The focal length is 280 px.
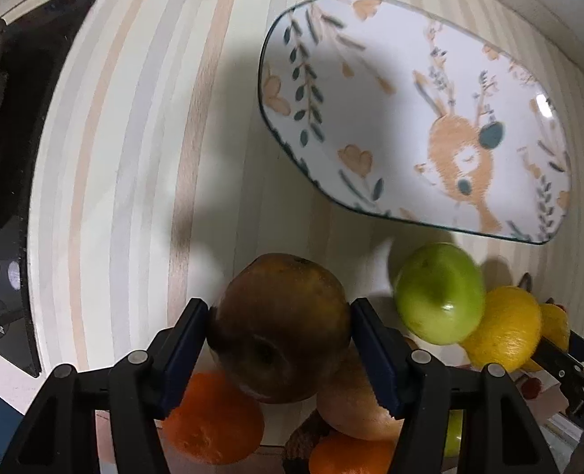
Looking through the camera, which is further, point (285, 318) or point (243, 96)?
point (243, 96)

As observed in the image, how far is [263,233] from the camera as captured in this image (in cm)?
16.2

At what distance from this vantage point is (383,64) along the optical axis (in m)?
0.15

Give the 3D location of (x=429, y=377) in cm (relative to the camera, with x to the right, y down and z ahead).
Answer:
(4.1, 4.1, 6.6)

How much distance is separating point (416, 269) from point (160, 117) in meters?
0.18

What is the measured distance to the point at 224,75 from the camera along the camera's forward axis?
0.15m

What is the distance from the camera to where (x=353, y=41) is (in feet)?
0.49

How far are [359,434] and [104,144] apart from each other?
242 millimetres

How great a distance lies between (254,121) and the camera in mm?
158

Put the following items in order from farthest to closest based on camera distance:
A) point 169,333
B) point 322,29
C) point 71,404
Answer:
1. point 322,29
2. point 169,333
3. point 71,404

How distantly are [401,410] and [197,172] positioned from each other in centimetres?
15.8

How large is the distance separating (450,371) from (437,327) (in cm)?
5.7

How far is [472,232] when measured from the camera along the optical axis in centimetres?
14.2

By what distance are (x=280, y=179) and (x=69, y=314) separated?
18.9 cm

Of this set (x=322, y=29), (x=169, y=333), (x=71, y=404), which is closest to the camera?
(x=71, y=404)

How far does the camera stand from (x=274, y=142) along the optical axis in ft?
0.52

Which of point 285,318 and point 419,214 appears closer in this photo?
point 285,318

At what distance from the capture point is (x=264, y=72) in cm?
12.8

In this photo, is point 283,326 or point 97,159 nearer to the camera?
point 283,326

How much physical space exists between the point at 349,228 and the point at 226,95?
11.5 centimetres

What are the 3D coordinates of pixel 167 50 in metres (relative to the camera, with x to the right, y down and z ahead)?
(-0.088, -0.135, 0.150)

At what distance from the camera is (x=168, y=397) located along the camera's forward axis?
6.7 centimetres

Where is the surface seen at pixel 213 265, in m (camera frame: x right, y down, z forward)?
(-0.047, 0.017, 0.161)
